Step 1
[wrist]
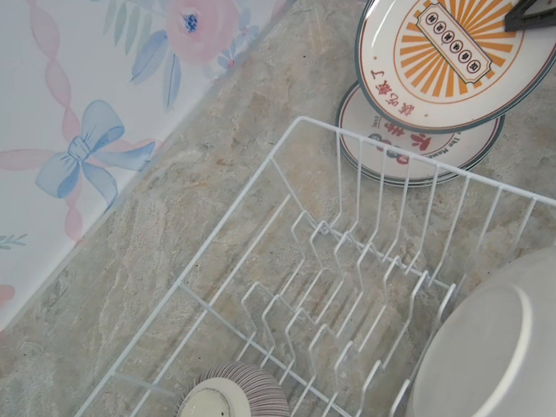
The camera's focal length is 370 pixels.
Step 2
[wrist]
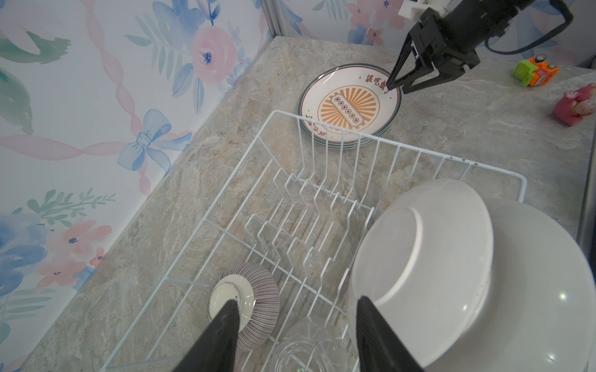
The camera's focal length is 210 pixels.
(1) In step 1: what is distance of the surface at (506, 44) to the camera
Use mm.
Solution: 374 mm
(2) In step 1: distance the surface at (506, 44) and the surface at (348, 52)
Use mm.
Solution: 265 mm
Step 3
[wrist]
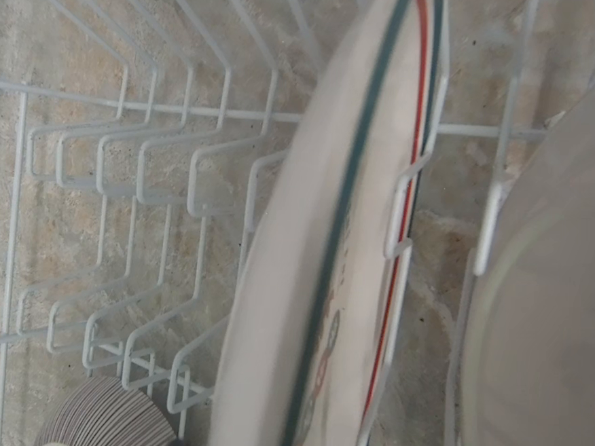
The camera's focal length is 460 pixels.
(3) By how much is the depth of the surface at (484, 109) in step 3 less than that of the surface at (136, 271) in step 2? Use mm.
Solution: 209 mm
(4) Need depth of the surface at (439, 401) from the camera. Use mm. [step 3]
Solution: 237 mm
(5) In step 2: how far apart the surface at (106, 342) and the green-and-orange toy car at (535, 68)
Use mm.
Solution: 882 mm
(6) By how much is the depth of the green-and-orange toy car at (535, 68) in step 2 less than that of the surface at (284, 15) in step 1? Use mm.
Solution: 351 mm
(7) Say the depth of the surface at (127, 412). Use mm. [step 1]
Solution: 403 mm
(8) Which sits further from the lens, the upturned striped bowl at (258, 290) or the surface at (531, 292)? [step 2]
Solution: the upturned striped bowl at (258, 290)
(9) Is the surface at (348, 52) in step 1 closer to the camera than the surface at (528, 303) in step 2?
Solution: no
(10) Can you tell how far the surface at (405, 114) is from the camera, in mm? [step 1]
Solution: 413 mm
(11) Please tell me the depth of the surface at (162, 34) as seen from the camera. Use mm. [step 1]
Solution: 589 mm
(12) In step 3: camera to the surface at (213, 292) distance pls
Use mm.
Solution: 275 mm
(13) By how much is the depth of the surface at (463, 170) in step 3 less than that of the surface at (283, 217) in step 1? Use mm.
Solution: 247 mm
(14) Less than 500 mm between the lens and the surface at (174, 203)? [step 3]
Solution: yes
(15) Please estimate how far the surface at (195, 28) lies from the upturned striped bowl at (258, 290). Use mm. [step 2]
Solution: 562 mm
